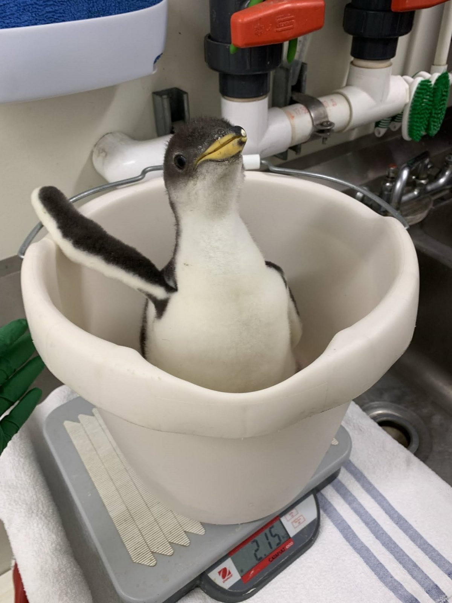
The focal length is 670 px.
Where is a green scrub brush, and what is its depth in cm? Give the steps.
Location: (417, 110)
Endpoints: (411, 139), (423, 79)
Span in the image = √((423 − 411)² + (139 − 79)²) = 61 px
Real span ≈ 8.5 cm
Depth = focal length × real span / span in the image = 670 × 8.5 / 61 = 93.4 cm
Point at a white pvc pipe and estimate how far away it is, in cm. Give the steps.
Location: (269, 123)
Endpoints: (95, 166), (408, 89)
Span in the image = √((408 − 95)² + (166 − 89)²) = 322 px
Real span ≈ 39.5 cm
Depth = focal length × real span / span in the image = 670 × 39.5 / 322 = 82.2 cm
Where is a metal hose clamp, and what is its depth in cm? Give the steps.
Location: (316, 115)
Endpoints: (303, 92), (328, 137)
Span in the image = √((328 − 303)² + (137 − 92)²) = 51 px
Real span ≈ 6.5 cm
Depth = focal length × real span / span in the image = 670 × 6.5 / 51 = 85.4 cm
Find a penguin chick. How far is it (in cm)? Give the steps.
Location: (203, 273)
Endpoints: (167, 147), (261, 388)
Span in the image = √((261 − 167)² + (388 − 147)²) = 259 px
Real span ≈ 23.5 cm
Depth = focal length × real span / span in the image = 670 × 23.5 / 259 = 60.8 cm
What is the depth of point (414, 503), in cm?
73.7
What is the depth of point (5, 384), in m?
0.678
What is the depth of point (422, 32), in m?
0.966
